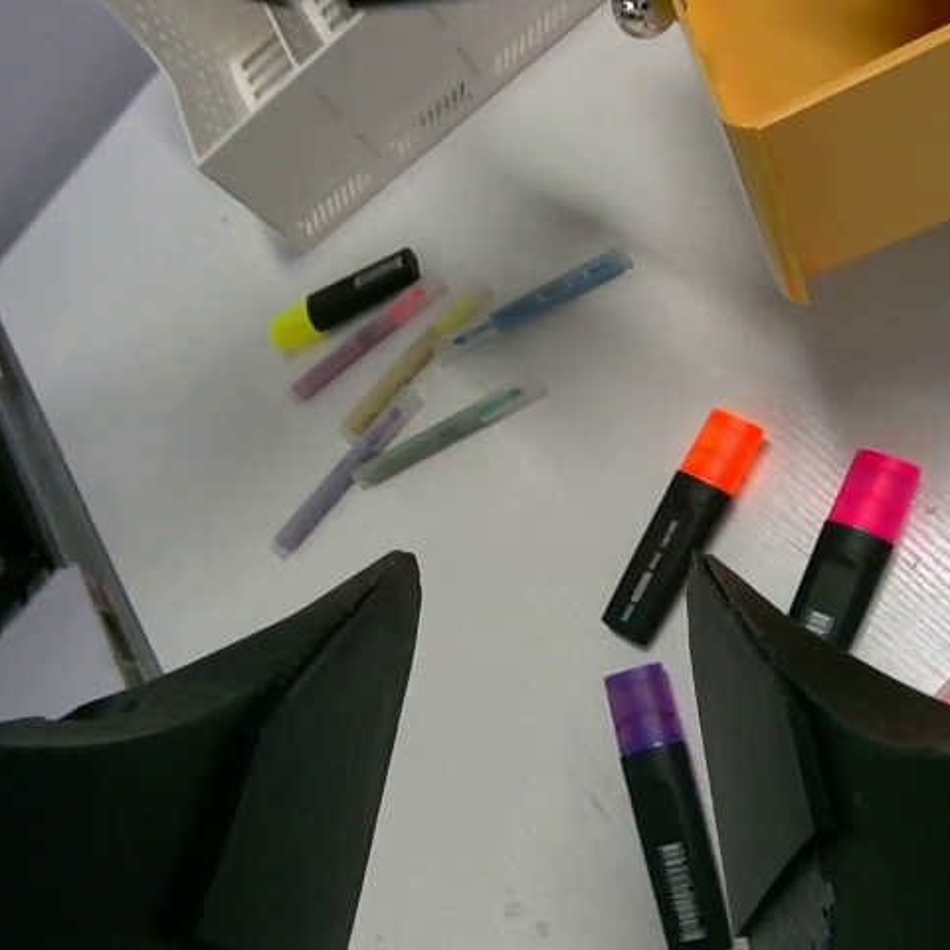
The orange-capped highlighter located at (717, 464) measures 24 mm across.
Measured point to point, the grey-green pen located at (507, 400) and the yellow drawer located at (881, 117) are 247 mm apart.
Of the two, the pink-capped highlighter located at (857, 535) and the grey-green pen, the one nearest the camera is the pink-capped highlighter.
From the camera's viewpoint, the farther of the yellow drawer and the orange-capped highlighter located at (717, 464) is the orange-capped highlighter.
The actual length of the orange-capped highlighter located at (717, 464) is close to 106 mm.
